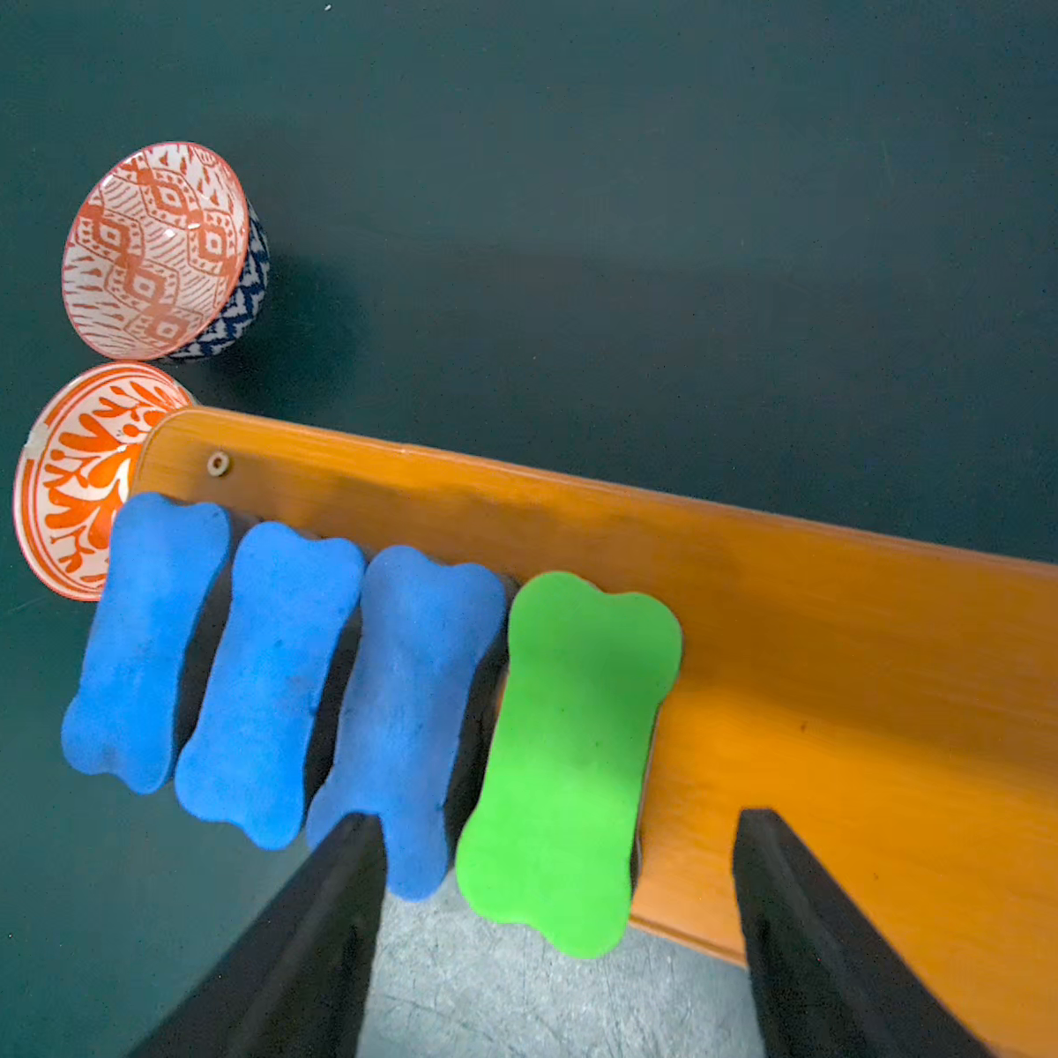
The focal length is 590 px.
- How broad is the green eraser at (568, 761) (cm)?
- It measures about 3.5 cm.
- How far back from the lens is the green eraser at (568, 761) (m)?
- The green eraser at (568, 761) sits about 0.133 m away.
